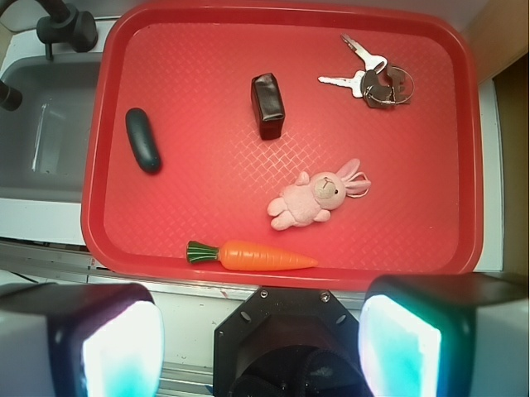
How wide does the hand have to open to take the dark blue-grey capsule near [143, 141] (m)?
It measures about 0.023 meters.
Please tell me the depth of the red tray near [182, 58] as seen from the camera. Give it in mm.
Looks like 300 millimeters.
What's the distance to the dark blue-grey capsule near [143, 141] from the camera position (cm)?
The depth is 27.3 centimeters.
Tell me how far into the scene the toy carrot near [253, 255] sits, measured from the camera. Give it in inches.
It's roughly 9.9 inches from the lens.
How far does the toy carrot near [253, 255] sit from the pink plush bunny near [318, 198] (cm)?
Best guess: 7.8 centimeters.
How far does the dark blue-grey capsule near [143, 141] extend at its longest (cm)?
7.1 centimeters end to end.
